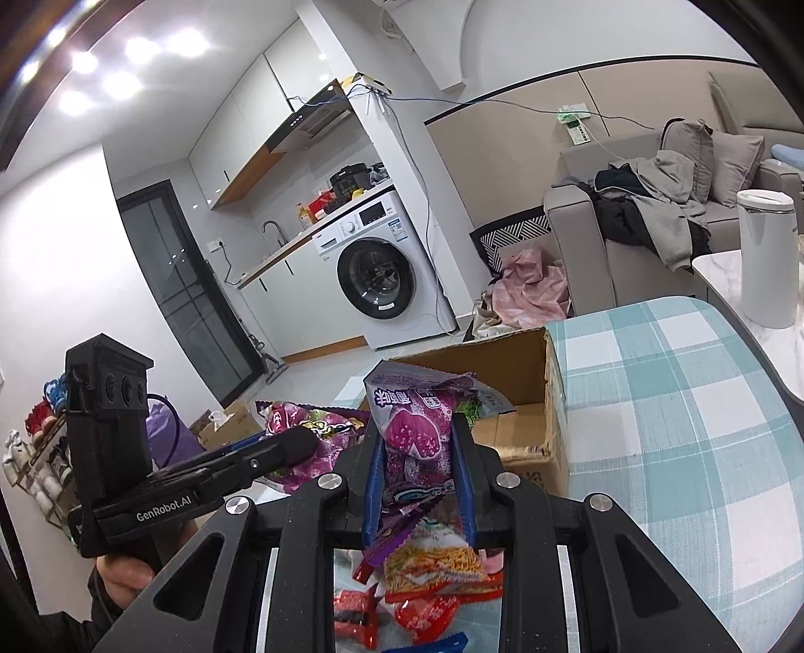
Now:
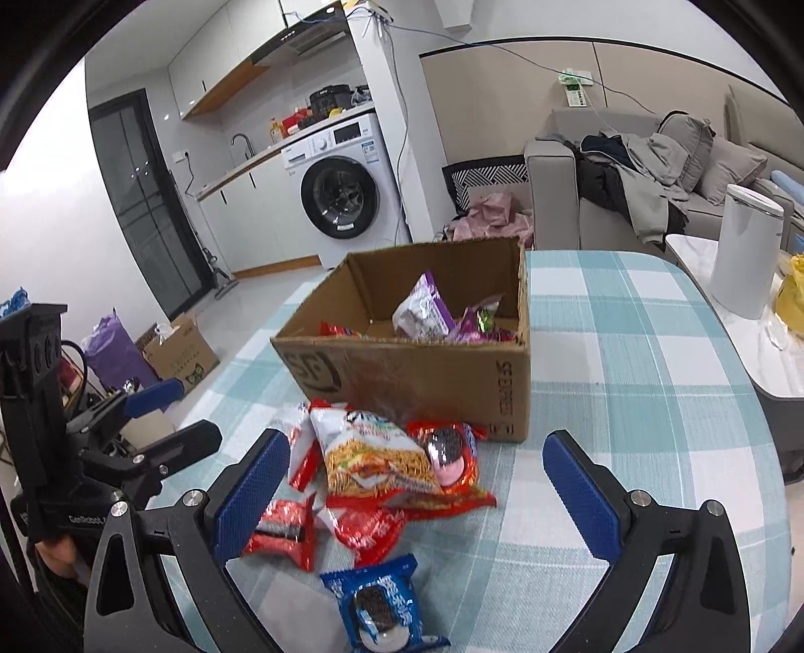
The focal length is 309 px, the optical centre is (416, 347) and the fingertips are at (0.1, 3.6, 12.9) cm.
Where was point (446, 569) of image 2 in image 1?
[494, 643]
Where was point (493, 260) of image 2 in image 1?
[523, 358]
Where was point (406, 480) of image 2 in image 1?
[454, 574]
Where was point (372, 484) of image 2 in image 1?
[424, 581]
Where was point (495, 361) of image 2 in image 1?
[526, 472]
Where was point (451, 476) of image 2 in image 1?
[496, 566]
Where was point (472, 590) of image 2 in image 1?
out of view
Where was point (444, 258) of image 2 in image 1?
[477, 358]
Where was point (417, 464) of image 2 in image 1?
[464, 558]
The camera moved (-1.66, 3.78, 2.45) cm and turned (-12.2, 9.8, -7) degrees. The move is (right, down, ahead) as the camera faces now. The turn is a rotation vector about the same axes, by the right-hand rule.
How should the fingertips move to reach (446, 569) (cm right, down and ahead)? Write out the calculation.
Match in image 1: (494, 643)
Lens distortion: too large to triangulate
Depth by eye ≈ 17.4 cm
Right of the camera ≈ 2.1 cm
Down from the camera ≈ 15.5 cm
From the fingertips = (right, down, depth) − fingertips = (2.1, 15.5, 17.4) − (0.1, 3.6, 12.9) = (2.0, 11.9, 4.5) cm
Between the fingers? no
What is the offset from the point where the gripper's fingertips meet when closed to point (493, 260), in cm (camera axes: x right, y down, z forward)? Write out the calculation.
Match in image 1: (523, 358)
Lens distortion: too large to triangulate
Depth by eye ≈ 30.9 cm
Right of the camera ≈ 8.1 cm
Down from the camera ≈ -9.2 cm
From the fingertips = (right, down, depth) − fingertips = (8.1, -9.2, 30.9) − (0.1, 3.6, 12.9) = (8.0, -12.8, 18.0) cm
Between the fingers? no
